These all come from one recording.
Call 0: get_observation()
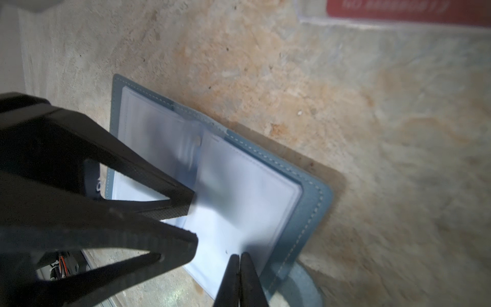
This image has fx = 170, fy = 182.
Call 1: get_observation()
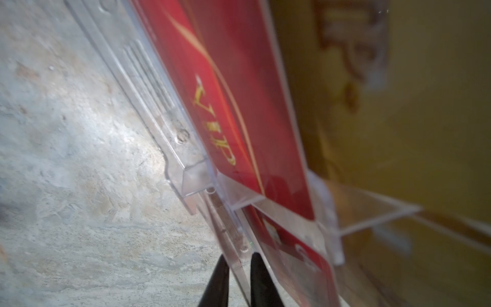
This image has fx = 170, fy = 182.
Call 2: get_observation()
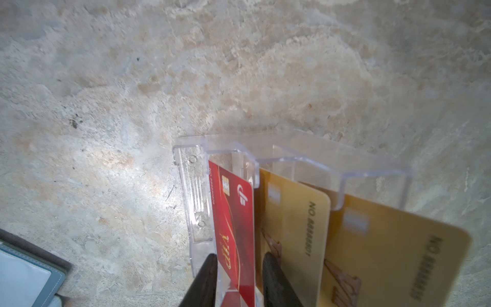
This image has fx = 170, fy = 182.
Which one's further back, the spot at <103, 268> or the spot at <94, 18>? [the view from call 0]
spot at <94, 18>

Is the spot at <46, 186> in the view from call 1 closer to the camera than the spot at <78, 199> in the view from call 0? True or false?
false

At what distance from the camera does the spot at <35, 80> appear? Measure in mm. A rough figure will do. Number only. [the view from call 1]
84

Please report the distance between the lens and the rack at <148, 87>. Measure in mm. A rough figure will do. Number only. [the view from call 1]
89

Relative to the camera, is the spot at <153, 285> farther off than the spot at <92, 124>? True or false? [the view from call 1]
true

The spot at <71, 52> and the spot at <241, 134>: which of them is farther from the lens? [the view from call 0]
spot at <71, 52>

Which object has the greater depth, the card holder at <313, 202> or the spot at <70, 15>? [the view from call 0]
spot at <70, 15>

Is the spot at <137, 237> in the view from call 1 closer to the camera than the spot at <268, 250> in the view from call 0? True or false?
false

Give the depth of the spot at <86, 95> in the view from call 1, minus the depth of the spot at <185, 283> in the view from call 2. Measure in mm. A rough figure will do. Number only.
-104

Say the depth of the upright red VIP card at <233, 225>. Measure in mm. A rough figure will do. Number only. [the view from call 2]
108

